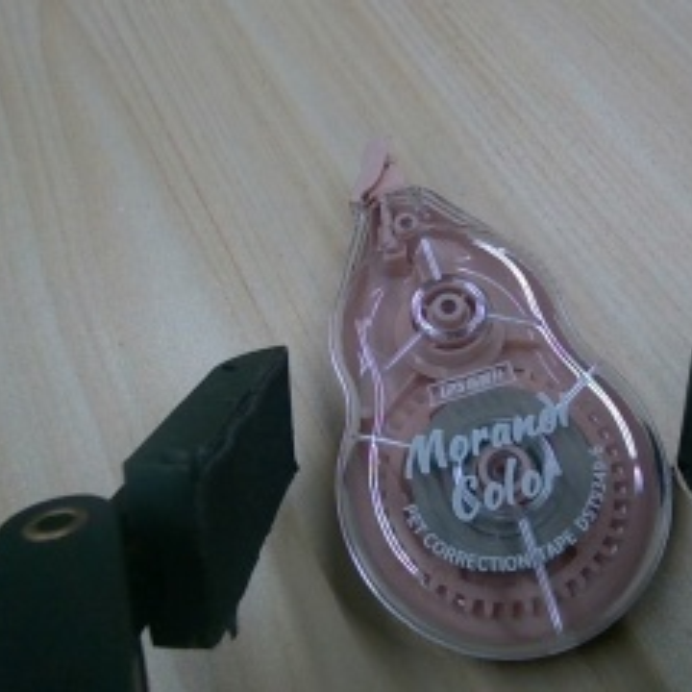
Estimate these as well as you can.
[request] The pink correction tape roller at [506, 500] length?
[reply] approx. 7.0 centimeters
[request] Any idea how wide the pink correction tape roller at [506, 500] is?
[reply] approx. 4.8 centimeters
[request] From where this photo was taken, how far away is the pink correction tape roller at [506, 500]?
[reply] approx. 9.4 centimeters
